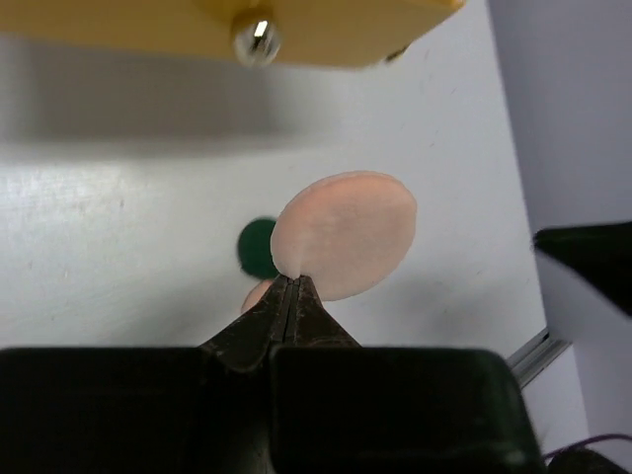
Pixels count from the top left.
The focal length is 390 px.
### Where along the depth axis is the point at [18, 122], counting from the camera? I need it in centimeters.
23.0

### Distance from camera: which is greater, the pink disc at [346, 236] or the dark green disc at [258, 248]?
dark green disc

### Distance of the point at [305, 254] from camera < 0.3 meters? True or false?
True.

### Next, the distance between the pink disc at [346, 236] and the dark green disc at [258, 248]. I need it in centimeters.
17.5

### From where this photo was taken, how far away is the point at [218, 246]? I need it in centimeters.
29.9

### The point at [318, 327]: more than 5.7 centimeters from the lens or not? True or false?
True.

